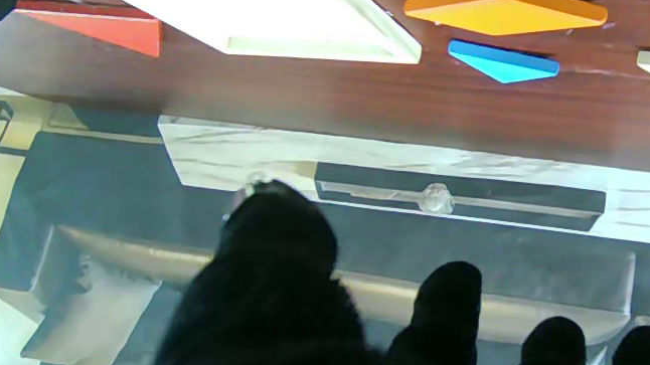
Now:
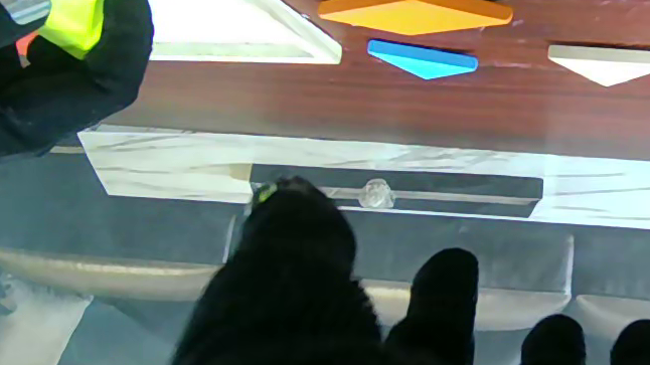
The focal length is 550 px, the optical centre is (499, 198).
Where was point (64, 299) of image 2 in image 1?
[136, 282]
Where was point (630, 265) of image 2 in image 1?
out of view
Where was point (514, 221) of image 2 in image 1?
[574, 235]
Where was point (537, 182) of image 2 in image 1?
[600, 196]
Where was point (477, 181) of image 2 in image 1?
[539, 191]
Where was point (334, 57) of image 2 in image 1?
[413, 57]
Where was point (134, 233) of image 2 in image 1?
[202, 224]
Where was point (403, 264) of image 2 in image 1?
hidden
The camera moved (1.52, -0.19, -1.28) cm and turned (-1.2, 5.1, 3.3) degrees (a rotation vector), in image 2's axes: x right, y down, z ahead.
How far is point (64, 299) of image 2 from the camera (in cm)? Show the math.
Same point in image 1: (136, 282)
Lens distortion: small
Corrected for the turn = (136, 282) rotated by (1.2, -5.1, -3.3) degrees = (68, 299)
Shift in x = 68 - 64 = 4 px, too small to triangulate
Depth ≈ 75.8 cm
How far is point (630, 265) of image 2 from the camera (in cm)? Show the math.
Same point in image 1: out of view, so can't triangulate
Depth ≈ 62.8 cm
